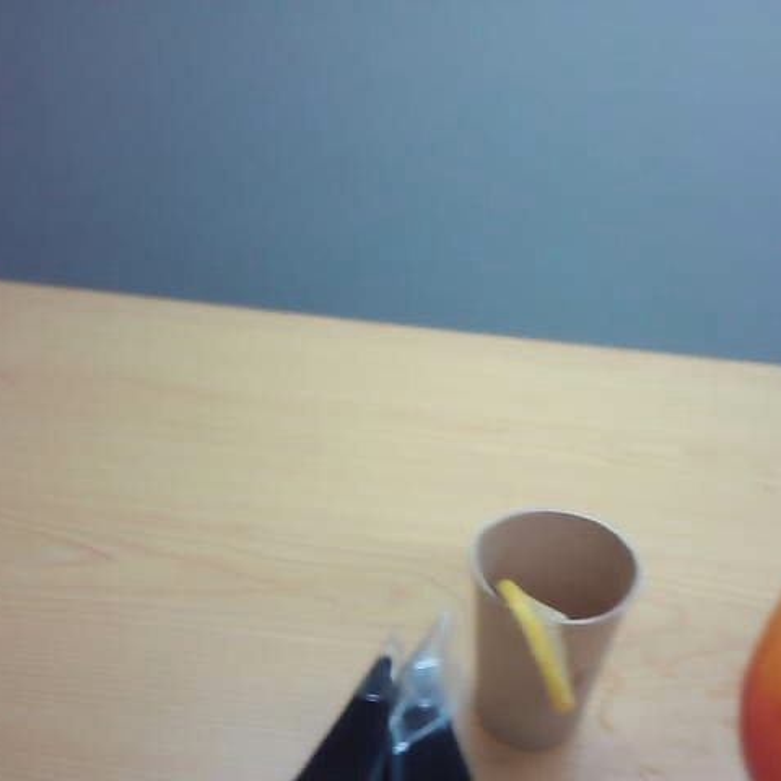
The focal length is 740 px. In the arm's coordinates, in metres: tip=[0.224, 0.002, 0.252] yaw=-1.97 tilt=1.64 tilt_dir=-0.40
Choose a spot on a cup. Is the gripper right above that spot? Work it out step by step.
Cup: pixel (567, 560)
Where the gripper would land: below the picture
Gap right in the picture: about 0.064 m
Gap up in the picture: about 0.224 m
Picture right, in the arm's axes = (cos(yaw), sin(yaw)) = (cos(-1.97), sin(-1.97)) = (-0.389, -0.921)
Picture up, in the arm's axes = (-sin(yaw), cos(yaw)) = (0.921, -0.389)
Move = gap right * picture right + gap up * picture up = 0.064 * (-0.389, -0.921) + 0.224 * (0.921, -0.389) = (0.181, -0.146) m
Goal = tip + move = (0.224, 0.002) + (0.181, -0.146) = (0.405, -0.144) m
Length of the move = sqrt(0.181^2 + (-0.146)^2) = 0.233 m
Lined up (within 0.02 m)? 0.233 >= 0.02, so no
